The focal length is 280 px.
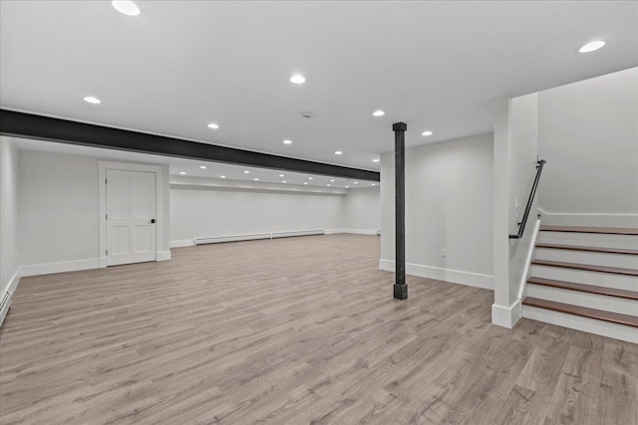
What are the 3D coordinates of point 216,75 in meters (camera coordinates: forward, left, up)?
(2.64, 0.98, 1.32)

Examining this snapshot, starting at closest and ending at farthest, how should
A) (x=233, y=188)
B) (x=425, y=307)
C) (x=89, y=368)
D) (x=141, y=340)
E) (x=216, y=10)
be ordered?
1. (x=216, y=10)
2. (x=89, y=368)
3. (x=141, y=340)
4. (x=425, y=307)
5. (x=233, y=188)

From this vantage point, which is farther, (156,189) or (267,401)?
(156,189)

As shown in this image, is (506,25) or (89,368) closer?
(506,25)

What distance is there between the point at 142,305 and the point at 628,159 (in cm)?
723

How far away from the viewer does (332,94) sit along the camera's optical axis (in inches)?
120

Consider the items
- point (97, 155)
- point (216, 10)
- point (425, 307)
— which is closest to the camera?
point (216, 10)

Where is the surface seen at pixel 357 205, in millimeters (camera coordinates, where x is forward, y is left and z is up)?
(14664, -2035, 370)

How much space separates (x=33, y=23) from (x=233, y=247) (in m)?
8.39

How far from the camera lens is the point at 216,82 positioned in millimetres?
2787

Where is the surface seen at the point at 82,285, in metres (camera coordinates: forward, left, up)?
(4.82, 4.13, -1.27)

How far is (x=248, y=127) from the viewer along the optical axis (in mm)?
4297

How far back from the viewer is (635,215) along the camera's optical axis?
4.04 metres

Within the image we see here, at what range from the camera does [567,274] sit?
3.44 meters

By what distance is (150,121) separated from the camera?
4.02m

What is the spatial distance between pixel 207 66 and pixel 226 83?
0.34 metres

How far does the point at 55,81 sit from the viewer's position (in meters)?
2.73

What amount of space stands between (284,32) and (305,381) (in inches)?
101

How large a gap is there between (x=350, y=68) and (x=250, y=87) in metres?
1.08

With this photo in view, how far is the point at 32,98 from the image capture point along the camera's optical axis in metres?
3.12

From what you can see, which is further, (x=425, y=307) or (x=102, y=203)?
(x=102, y=203)

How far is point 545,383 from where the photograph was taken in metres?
2.05

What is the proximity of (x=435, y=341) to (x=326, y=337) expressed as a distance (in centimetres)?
107
